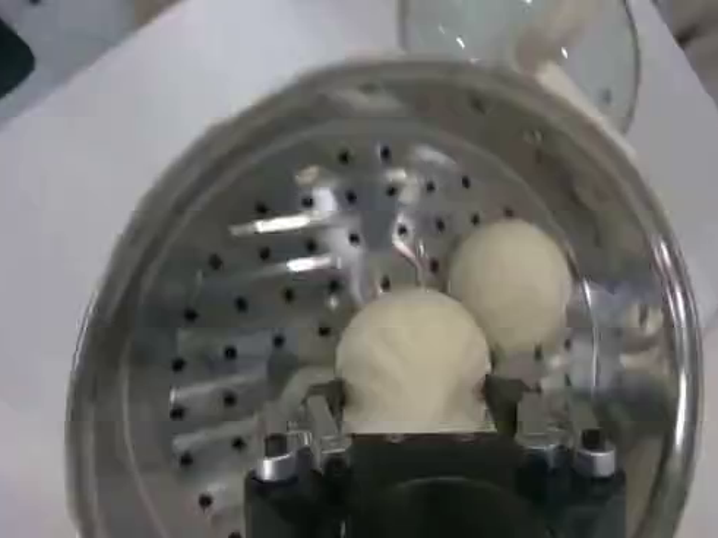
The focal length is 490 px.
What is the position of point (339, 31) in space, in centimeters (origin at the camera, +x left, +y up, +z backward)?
(1.6, 21.3, -43.9)

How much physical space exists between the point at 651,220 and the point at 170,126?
0.347 meters

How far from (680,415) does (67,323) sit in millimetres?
402

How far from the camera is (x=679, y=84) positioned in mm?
552

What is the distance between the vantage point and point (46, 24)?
88.8cm

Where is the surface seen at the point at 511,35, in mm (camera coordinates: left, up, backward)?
(-158, 241, -492)

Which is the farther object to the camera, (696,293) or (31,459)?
(696,293)

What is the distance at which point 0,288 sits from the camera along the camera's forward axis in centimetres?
35.4

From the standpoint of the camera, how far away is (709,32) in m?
0.971

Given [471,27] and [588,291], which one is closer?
[588,291]

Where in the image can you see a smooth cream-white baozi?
(414, 355)

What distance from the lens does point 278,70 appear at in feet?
1.382

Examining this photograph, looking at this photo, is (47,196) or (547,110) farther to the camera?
(47,196)

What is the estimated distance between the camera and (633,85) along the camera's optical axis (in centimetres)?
52.7

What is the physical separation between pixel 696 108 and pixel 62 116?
660mm

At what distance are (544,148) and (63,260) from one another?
1.105ft

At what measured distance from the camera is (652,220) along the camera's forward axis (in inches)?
9.49

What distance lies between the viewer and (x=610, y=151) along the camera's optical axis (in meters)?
0.239
